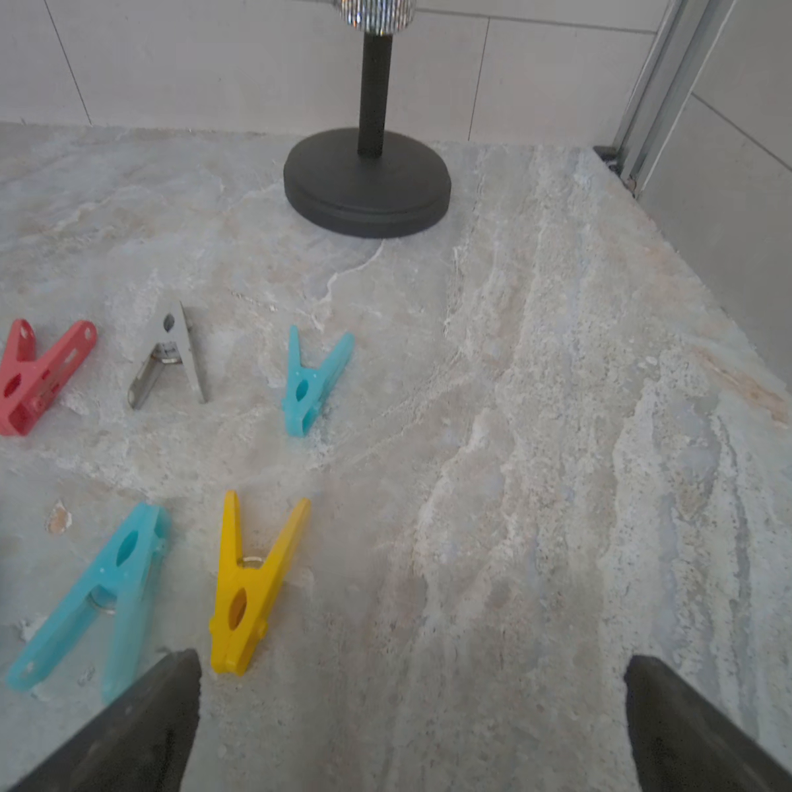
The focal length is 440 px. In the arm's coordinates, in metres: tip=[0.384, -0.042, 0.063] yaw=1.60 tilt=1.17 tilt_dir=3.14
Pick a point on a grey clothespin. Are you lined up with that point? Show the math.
Grey clothespin: at (171, 328)
Where the gripper would land, going straight down: (399, 715)
Error right in the picture ~ -0.113 m
Error up in the picture ~ 0.142 m
Picture right, in the arm's axes = (cos(yaw), sin(yaw)) = (cos(1.60), sin(1.60)) = (-0.029, 1.000)
Picture up, in the arm's axes = (-sin(yaw), cos(yaw)) = (-1.000, -0.029)
Move = error right * picture right + error up * picture up = -0.113 * (-0.029, 1.000) + 0.142 * (-1.000, -0.029) = (-0.139, -0.117) m
Goal = tip + move = (0.384, -0.042) + (-0.139, -0.117) = (0.245, -0.159) m
Distance to move = sqrt((-0.139)**2 + (-0.117)**2) = 0.182 m
Lined up (within 0.02 m)? 0.182 >= 0.02, so no
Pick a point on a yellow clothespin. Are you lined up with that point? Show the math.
Yellow clothespin: at (251, 584)
Where the gripper would land, going straight down: (399, 715)
Error right in the picture ~ -0.048 m
Error up in the picture ~ 0.029 m
Picture right, in the arm's axes = (cos(yaw), sin(yaw)) = (cos(1.60), sin(1.60)) = (-0.029, 1.000)
Picture up, in the arm's axes = (-sin(yaw), cos(yaw)) = (-1.000, -0.029)
Move = error right * picture right + error up * picture up = -0.048 * (-0.029, 1.000) + 0.029 * (-1.000, -0.029) = (-0.028, -0.049) m
Goal = tip + move = (0.384, -0.042) + (-0.028, -0.049) = (0.356, -0.091) m
Distance to move = sqrt((-0.028)**2 + (-0.049)**2) = 0.056 m
Lined up (within 0.02 m)? 0.056 >= 0.02, so no
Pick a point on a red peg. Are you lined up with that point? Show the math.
Red peg: at (30, 381)
Where the gripper would land, going straight down: (399, 715)
Error right in the picture ~ -0.150 m
Error up in the picture ~ 0.099 m
Picture right, in the arm's axes = (cos(yaw), sin(yaw)) = (cos(1.60), sin(1.60)) = (-0.029, 1.000)
Picture up, in the arm's axes = (-sin(yaw), cos(yaw)) = (-1.000, -0.029)
Move = error right * picture right + error up * picture up = -0.150 * (-0.029, 1.000) + 0.099 * (-1.000, -0.029) = (-0.095, -0.153) m
Goal = tip + move = (0.384, -0.042) + (-0.095, -0.153) = (0.289, -0.195) m
Distance to move = sqrt((-0.095)**2 + (-0.153)**2) = 0.180 m
Lined up (within 0.02 m)? 0.180 >= 0.02, so no
